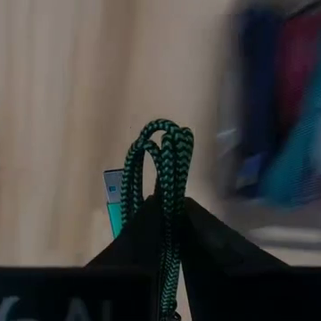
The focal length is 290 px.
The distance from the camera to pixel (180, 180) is 9 cm.
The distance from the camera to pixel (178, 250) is 10 cm.
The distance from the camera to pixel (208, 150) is 27 cm.
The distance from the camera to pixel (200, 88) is 26 cm.
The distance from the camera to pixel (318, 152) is 24 cm.
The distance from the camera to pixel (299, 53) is 23 cm.
